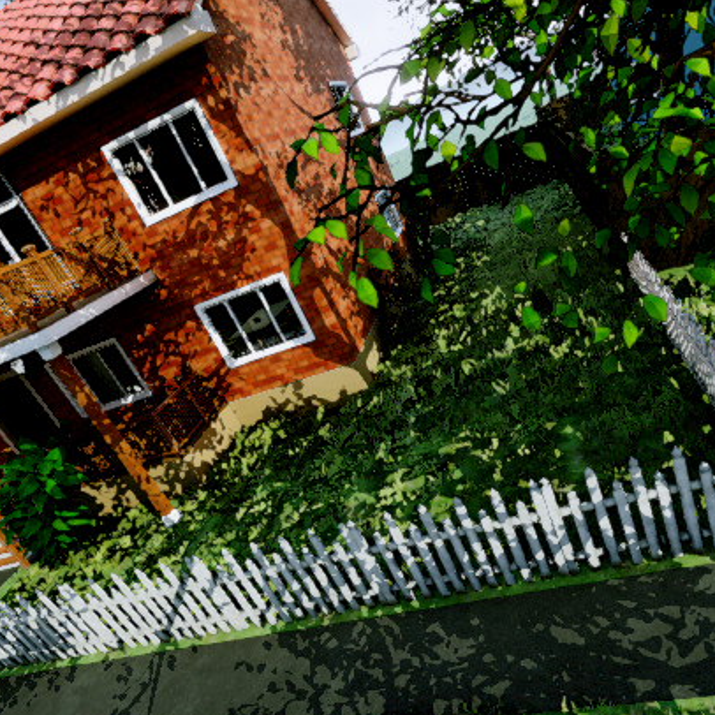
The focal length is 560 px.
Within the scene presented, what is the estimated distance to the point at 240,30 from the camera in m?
10.8

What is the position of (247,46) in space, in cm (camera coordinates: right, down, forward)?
(-193, -558, 1092)

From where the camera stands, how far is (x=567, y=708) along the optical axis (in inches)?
166

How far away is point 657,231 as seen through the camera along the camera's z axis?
2680 mm

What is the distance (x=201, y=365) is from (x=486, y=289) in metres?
6.83

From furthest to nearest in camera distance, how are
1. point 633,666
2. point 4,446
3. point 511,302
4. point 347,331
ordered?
1. point 4,446
2. point 511,302
3. point 347,331
4. point 633,666

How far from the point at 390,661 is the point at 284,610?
5.28ft

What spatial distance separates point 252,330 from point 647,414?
911 centimetres

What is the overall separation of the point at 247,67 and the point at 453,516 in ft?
28.2

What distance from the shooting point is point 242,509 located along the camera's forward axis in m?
9.14

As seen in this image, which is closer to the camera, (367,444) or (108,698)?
(108,698)

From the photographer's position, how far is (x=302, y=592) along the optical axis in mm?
6294

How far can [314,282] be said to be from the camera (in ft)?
34.5

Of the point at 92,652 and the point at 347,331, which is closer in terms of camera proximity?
the point at 92,652

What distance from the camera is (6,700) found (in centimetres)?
759

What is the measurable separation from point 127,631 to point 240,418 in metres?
5.12

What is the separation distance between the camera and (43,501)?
8.83 meters

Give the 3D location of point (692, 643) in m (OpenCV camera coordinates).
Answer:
(2.75, 2.34, 4.24)

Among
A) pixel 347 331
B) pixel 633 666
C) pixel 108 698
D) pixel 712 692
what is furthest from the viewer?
pixel 347 331

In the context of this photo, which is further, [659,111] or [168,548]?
[168,548]

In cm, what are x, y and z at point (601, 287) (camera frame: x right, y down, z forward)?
(474, -132, 1069)

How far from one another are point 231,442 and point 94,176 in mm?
5451

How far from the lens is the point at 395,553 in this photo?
22.2 feet
